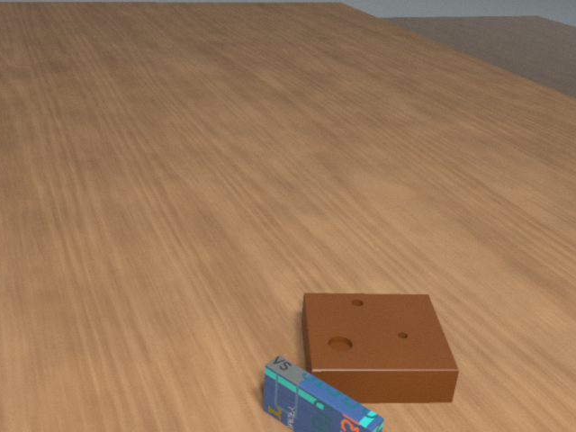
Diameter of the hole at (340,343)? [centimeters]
1.3 cm.
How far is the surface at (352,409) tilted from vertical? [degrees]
90°.
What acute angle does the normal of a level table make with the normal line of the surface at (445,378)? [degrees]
90°.
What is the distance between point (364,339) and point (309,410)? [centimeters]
6.0 cm.
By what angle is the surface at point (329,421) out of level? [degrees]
90°.
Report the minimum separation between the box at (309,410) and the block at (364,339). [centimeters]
1.0 cm.
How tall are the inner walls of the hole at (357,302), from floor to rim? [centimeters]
0.4 cm.
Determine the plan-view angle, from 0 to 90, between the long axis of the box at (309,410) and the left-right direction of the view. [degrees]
41°.
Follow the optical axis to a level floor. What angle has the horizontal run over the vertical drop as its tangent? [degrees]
63°.
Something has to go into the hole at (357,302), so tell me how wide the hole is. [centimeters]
0.7 cm.
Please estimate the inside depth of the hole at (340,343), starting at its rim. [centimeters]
0.4 cm.
